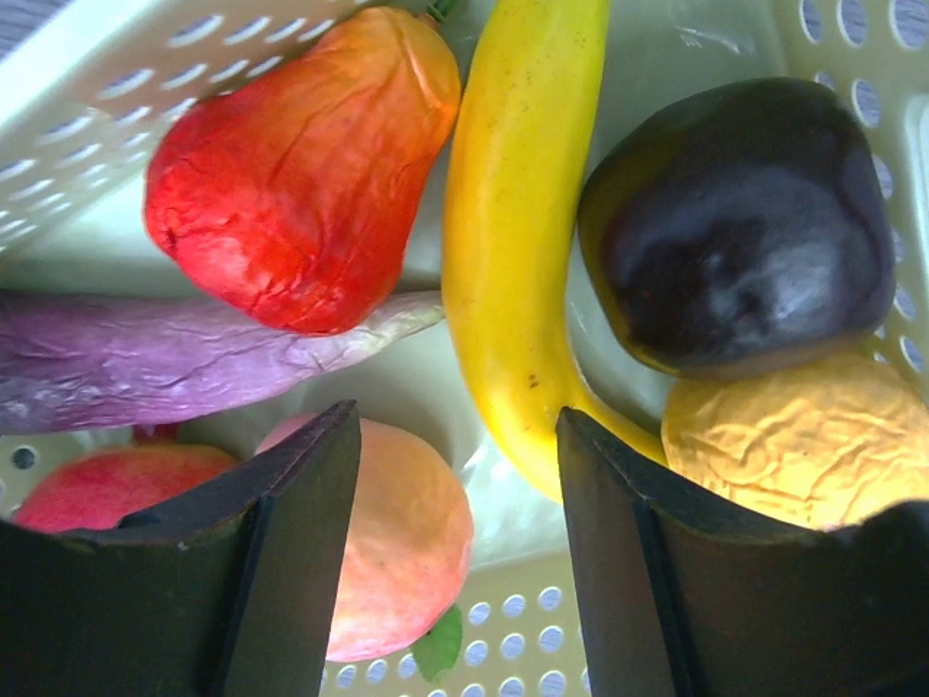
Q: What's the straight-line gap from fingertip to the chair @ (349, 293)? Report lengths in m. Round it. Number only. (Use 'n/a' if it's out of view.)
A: n/a
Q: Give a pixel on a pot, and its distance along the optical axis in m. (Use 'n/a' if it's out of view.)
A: n/a
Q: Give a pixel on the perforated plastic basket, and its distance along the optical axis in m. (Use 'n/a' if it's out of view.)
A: (87, 58), 0.07 m
